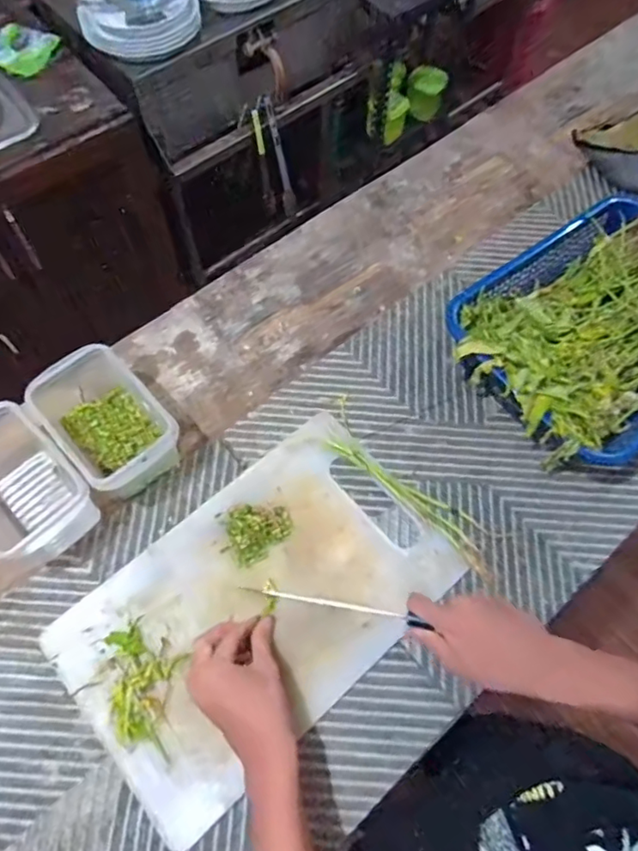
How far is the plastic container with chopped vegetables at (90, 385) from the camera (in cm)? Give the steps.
Endpoints: (56, 363), (156, 480)
Physical size ≈ 17.4 cm
Apparent size = √((156 - 56)² + (480 - 363)²) = 154 px
Focal length ≈ 570 px
Depth = focal length × physical size / apparent size = 570 × 17.4 / 154 = 64.4 cm
